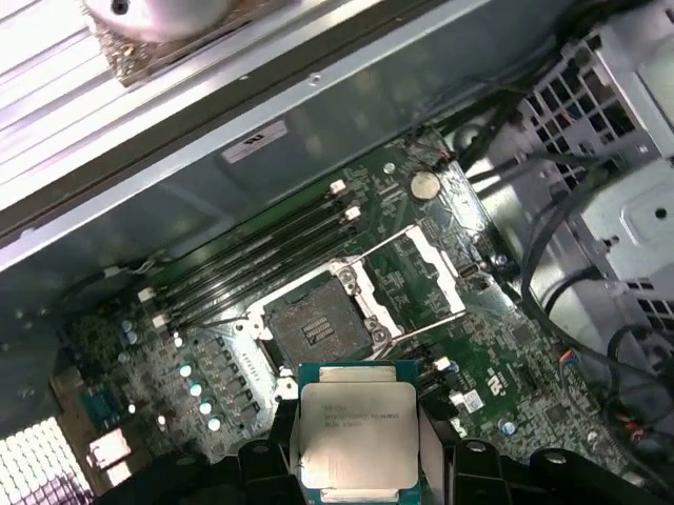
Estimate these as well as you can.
The estimated depth of the point at (87,298) from the camera is 27 centimetres.
Between the point at (631,263) and the point at (570,343), the one more in the foreground is the point at (631,263).
Measured from the camera, the closer of the point at (118,88) and the point at (268,94) is the point at (268,94).
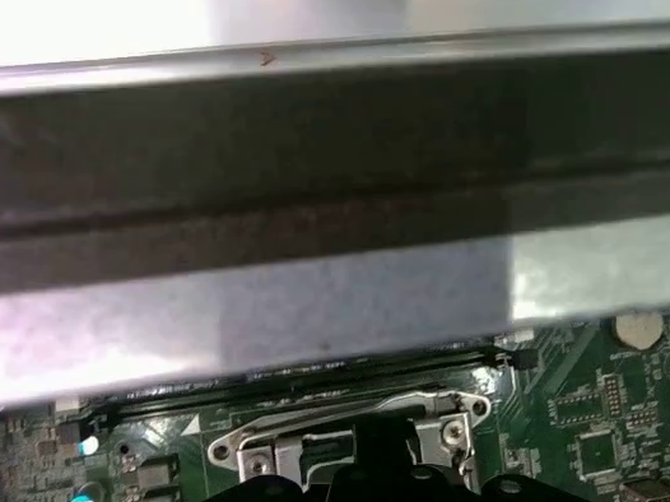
The estimated depth of the point at (82,419) from the camera is 16 centimetres.
Between the point at (619,353) and the point at (158,472), the one more in the foreground is the point at (158,472).
Measured from the camera, the closer of the point at (618,349) and the point at (352,492) is the point at (352,492).
